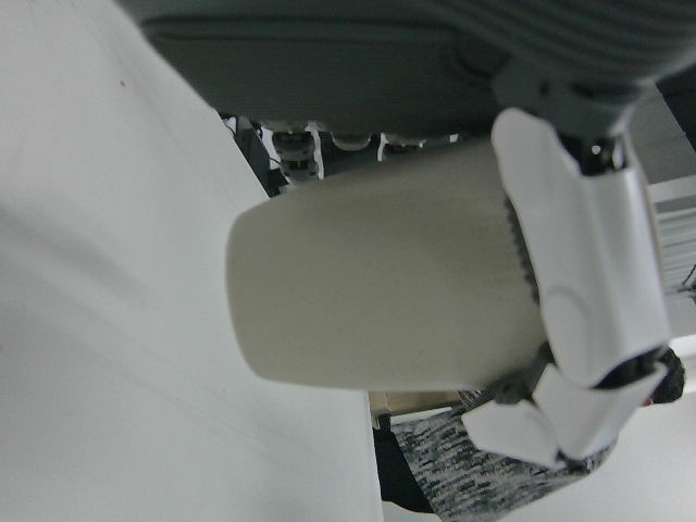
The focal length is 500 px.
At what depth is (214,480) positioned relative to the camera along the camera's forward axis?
18.54 inches

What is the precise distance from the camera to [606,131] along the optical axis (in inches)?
2.78

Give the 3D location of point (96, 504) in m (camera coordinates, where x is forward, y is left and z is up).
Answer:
(0.316, 0.160, -0.155)

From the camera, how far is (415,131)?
0.103m

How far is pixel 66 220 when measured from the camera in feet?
1.129

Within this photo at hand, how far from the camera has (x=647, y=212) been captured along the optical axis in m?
0.077

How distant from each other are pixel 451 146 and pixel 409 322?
0.136ft

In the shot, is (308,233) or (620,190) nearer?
(620,190)

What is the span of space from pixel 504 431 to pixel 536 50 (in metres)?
0.077

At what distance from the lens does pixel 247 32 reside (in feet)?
0.253

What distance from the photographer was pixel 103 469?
33.0cm

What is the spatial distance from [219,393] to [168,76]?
34.4 cm

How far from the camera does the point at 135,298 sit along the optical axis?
0.405 m

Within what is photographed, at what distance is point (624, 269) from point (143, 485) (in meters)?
0.384

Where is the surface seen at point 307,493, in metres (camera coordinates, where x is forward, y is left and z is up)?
(0.721, 0.061, -0.337)

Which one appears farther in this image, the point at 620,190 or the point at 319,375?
the point at 319,375

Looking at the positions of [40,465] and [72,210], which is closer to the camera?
[40,465]

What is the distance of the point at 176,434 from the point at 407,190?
1.259 ft

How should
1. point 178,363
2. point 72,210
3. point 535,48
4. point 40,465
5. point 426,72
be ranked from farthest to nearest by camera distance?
point 178,363, point 72,210, point 40,465, point 426,72, point 535,48

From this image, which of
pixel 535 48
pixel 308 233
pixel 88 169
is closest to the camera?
pixel 535 48

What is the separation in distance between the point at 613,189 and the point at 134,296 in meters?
0.395

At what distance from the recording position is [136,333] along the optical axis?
39.6 cm

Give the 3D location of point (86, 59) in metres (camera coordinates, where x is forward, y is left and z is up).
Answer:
(0.406, 0.213, 0.162)
